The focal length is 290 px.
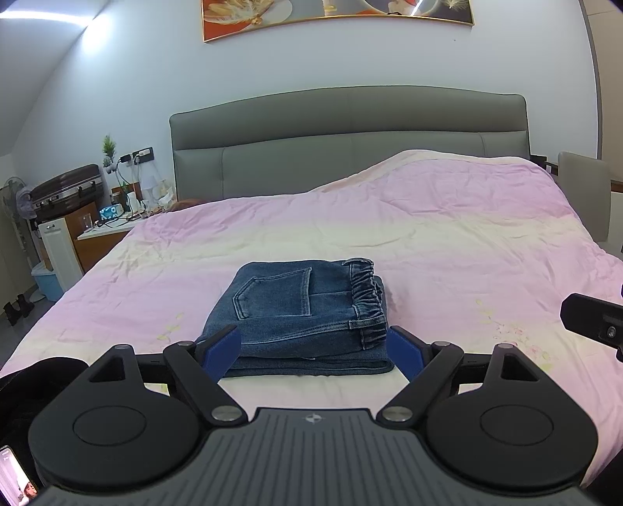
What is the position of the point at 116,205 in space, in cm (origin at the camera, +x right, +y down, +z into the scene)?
(-121.8, -33.4, 148.9)

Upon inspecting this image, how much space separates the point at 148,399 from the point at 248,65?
1573mm

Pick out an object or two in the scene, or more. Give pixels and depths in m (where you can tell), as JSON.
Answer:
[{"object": "blue denim pants", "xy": [300, 311]}, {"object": "grey chair", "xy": [584, 195]}, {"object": "grey padded headboard", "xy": [351, 140], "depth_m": 1.206}, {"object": "suitcase", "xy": [66, 191], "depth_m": 1.231}, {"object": "dark garment", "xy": [35, 385]}, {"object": "pink bed cover", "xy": [448, 249], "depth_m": 0.654}]

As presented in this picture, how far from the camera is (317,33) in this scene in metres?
1.116

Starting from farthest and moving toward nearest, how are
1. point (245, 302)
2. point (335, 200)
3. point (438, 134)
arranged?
point (438, 134), point (335, 200), point (245, 302)

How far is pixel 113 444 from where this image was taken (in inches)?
1.61

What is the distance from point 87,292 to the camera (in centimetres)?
58.8

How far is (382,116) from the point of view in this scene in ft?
3.837

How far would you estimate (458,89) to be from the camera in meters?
1.101

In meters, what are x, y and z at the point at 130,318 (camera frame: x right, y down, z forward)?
(-0.384, 0.125, 0.516)

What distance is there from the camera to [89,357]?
15.96 inches

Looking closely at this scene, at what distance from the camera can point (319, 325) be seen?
0.391 m

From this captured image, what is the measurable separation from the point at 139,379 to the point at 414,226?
800 mm

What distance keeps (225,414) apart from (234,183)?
1.326 metres

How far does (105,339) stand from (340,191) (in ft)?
2.906

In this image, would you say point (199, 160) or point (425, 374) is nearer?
point (425, 374)

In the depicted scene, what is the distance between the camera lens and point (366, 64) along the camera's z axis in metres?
1.162

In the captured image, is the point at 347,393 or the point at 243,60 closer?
the point at 347,393
